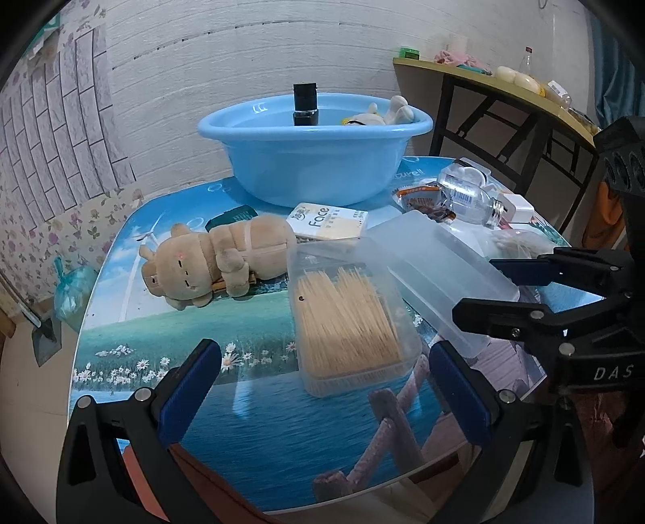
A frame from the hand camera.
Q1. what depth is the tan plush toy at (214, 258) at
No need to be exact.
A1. 14 cm.

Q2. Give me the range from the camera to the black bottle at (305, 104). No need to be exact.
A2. 21 cm.

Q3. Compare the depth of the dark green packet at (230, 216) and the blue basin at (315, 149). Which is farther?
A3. The dark green packet.

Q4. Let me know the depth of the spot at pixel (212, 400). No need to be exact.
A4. 12 cm.

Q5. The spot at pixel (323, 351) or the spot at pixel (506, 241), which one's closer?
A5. The spot at pixel (323, 351).

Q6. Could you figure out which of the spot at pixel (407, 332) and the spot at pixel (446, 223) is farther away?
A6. The spot at pixel (446, 223).

